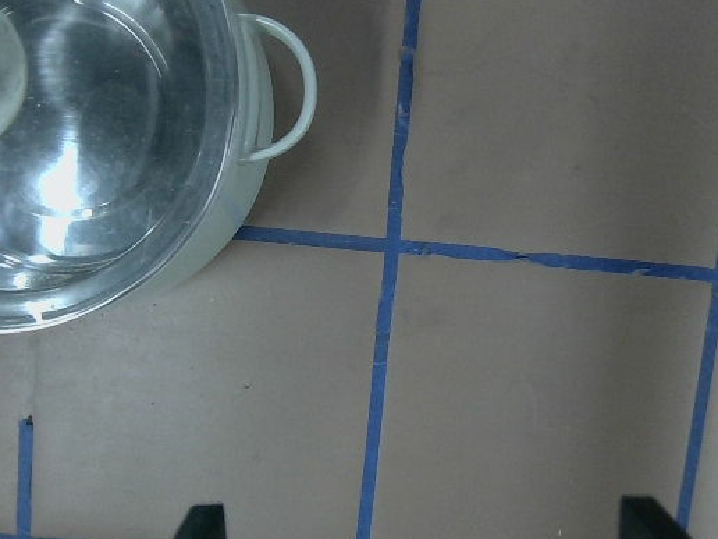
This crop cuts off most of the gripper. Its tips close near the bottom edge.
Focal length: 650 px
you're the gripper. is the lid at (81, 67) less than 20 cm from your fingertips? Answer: No
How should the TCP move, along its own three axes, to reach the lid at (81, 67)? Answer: Left by 18.9 cm, up by 16.0 cm, forward by 25.2 cm
